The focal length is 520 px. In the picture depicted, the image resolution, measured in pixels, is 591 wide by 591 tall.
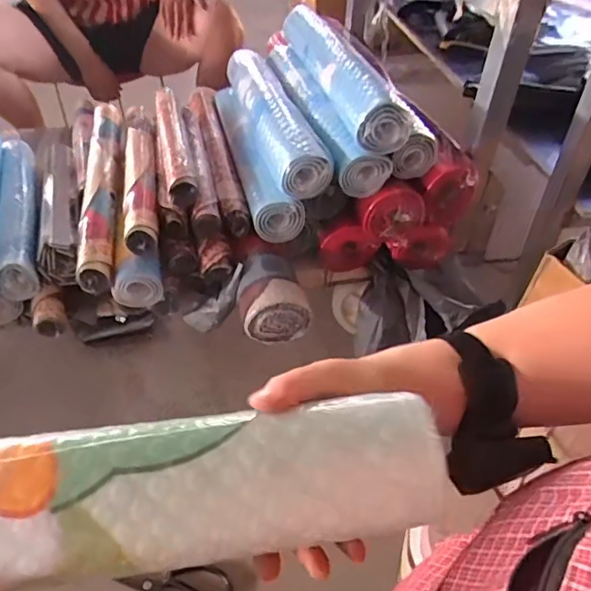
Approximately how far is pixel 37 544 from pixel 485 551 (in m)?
0.250

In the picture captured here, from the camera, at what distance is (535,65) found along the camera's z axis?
1.291 meters

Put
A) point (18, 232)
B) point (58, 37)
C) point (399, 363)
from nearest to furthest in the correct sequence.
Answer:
point (399, 363)
point (18, 232)
point (58, 37)

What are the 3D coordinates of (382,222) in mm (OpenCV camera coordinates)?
(134, -111, 831)

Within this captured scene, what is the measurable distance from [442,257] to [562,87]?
625 mm

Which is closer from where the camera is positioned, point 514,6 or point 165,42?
point 514,6

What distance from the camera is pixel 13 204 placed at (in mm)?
861

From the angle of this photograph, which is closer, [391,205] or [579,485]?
[579,485]

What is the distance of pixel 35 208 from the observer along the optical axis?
0.890 m

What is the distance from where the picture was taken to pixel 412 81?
2.338 m

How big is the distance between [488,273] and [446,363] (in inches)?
42.99

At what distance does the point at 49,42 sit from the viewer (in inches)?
59.09

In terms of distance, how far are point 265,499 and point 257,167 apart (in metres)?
0.692

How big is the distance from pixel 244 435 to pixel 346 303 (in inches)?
33.39

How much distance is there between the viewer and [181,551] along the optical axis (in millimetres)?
263

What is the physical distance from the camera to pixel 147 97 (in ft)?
5.524

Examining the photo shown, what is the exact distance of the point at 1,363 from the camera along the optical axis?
3.661 feet

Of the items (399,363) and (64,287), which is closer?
(399,363)

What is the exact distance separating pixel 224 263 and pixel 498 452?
0.513 metres

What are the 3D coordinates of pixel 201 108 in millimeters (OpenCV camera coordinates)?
(-202, -397, 1126)

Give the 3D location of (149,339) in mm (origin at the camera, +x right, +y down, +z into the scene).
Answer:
(-336, 103, 1177)

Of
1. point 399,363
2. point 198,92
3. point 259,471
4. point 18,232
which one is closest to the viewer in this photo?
point 259,471

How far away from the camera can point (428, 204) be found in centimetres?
80.6
